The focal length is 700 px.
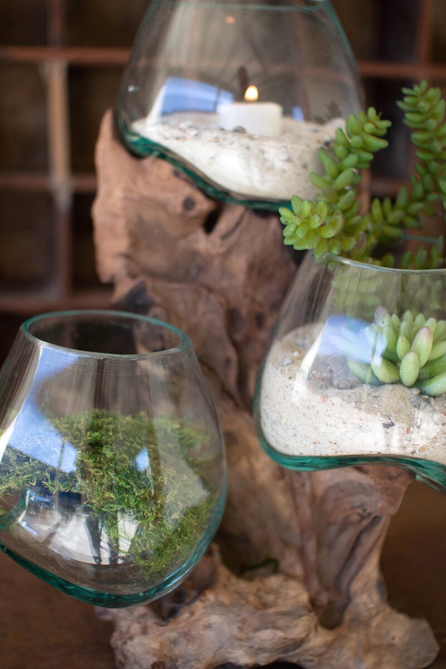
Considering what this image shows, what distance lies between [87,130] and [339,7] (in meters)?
0.69

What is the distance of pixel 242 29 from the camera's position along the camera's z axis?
1.90 feet

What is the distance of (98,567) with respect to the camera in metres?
0.48

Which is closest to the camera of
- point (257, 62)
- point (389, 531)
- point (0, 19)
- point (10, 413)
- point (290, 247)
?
point (10, 413)

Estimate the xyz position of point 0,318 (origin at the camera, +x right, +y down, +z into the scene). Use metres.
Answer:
(-0.57, -0.04, 1.79)

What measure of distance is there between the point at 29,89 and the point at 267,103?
1.28 meters

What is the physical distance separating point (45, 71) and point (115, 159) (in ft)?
3.28

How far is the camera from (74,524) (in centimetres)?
47

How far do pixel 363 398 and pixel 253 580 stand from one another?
0.88 feet

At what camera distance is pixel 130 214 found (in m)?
0.70

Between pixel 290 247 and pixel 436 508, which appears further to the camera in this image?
pixel 436 508

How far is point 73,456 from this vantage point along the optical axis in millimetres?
462

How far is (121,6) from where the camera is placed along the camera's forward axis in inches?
65.8

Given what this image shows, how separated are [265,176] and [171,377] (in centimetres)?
19

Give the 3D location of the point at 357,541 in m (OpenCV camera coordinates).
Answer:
(0.12, 0.19, 0.64)

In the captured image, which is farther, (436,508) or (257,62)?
(436,508)

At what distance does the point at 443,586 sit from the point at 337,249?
40 centimetres

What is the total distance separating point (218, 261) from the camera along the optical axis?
69 cm

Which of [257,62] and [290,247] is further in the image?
[290,247]

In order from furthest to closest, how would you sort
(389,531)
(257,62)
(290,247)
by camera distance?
1. (389,531)
2. (290,247)
3. (257,62)

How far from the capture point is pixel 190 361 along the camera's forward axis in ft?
1.73

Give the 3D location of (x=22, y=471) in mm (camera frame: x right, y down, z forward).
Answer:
(-137, 94, 474)

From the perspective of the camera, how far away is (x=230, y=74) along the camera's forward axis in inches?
23.0
